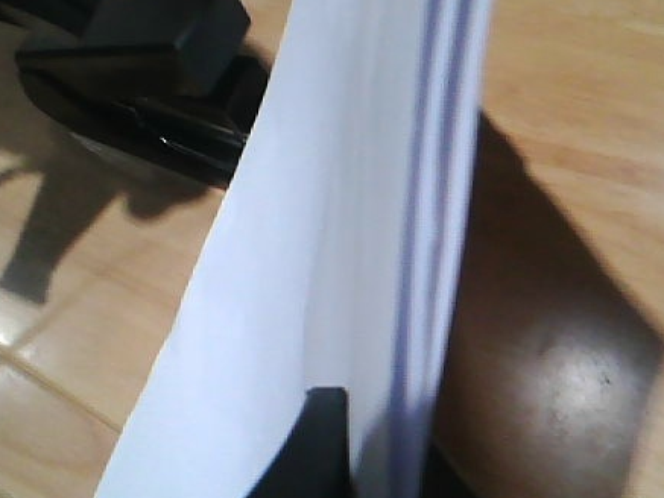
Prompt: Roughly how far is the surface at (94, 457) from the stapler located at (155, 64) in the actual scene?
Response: 0.143m

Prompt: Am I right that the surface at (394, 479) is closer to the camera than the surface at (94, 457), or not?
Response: yes

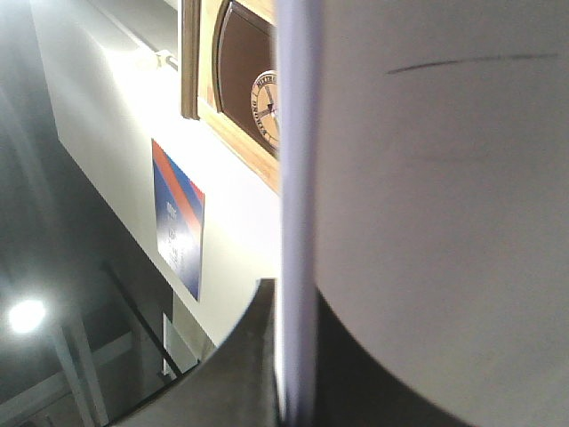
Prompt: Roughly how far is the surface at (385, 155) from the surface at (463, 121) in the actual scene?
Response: 0.039m

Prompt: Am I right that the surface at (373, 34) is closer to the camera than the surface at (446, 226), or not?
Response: yes

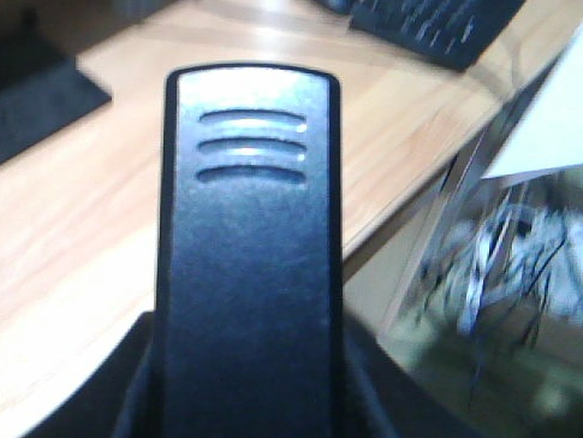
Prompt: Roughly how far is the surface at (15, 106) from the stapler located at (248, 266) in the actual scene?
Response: 0.603m

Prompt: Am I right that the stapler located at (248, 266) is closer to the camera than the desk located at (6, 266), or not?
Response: yes

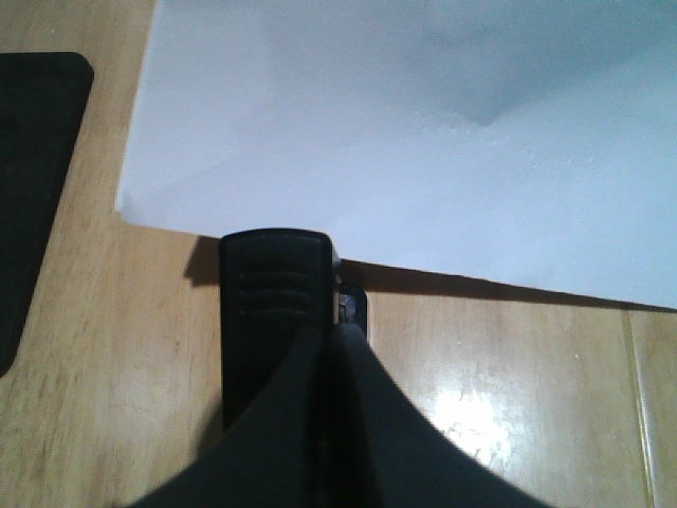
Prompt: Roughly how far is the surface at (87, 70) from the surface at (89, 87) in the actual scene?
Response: 0.011m

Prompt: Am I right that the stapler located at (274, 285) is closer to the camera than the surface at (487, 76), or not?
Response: yes

